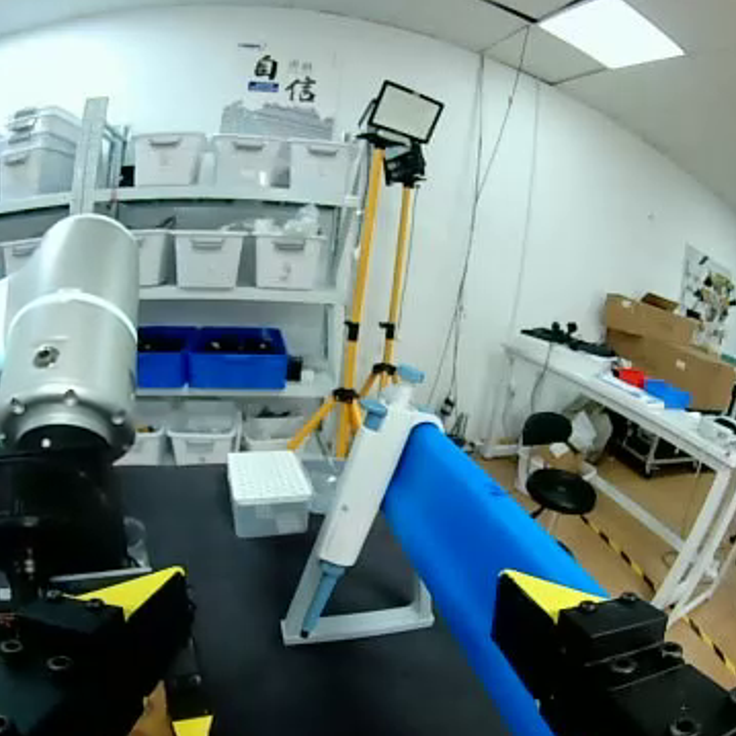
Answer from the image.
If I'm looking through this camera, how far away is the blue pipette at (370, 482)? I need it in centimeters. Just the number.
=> 28.0
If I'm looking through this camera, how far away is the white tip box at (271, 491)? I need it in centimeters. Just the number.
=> 55.9
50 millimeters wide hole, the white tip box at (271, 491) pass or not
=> No
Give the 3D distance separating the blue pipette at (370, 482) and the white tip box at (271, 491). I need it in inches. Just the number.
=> 12.0
